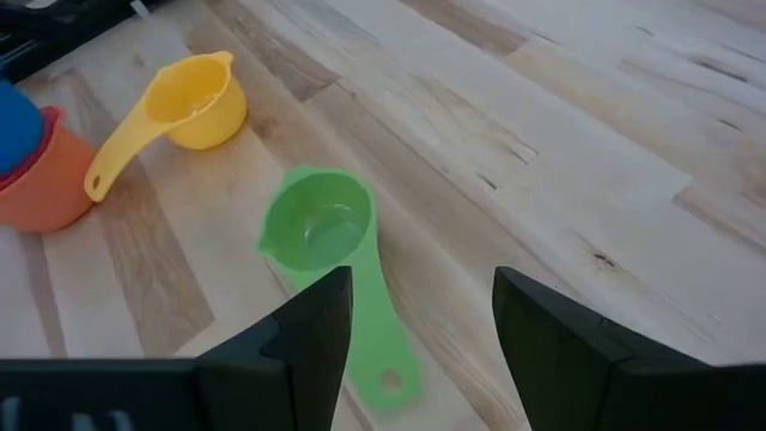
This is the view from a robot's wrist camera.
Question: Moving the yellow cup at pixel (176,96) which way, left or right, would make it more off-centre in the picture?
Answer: Left

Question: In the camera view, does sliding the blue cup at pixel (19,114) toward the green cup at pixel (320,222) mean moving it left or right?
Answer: Right

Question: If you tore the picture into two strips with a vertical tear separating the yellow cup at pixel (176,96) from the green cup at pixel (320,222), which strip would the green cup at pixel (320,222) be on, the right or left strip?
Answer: Right

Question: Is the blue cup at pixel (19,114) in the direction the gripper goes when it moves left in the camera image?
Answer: Yes

